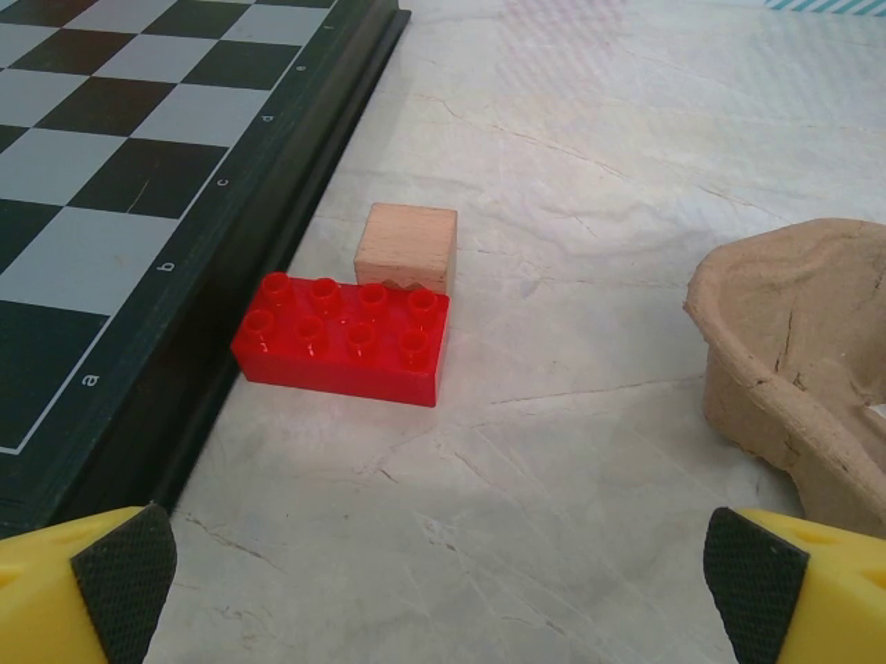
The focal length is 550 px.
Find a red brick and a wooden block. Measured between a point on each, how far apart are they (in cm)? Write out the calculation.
Red brick: pixel (342, 336), depth ≈ 16.8 cm
Wooden block: pixel (406, 245), depth ≈ 17.6 cm
Difference across the image ≈ 3.5 cm
Depth difference = 17.6 − 16.8 = 0.8 cm
Straight-line distance = √(difference across the image² + depth difference²) = √(3.5² + 0.8²) = 3.6 cm
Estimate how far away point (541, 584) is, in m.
0.14
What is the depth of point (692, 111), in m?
0.28
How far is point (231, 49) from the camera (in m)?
0.24
